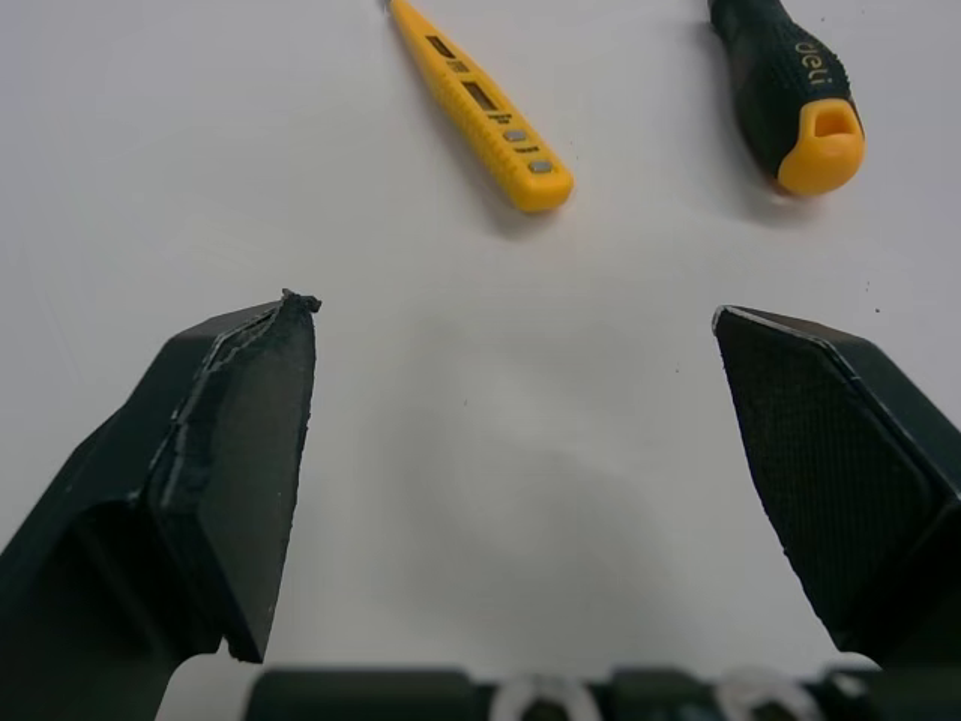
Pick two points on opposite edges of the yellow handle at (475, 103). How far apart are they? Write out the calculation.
Physical size ≈ 1.8 cm
Edge pixels: (454, 121), (496, 87)
Size in pixels = √((496 − 454)² + (121 − 87)²) = 54 px
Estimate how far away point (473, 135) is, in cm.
18.2
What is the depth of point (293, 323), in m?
0.09
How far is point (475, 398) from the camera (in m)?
0.14
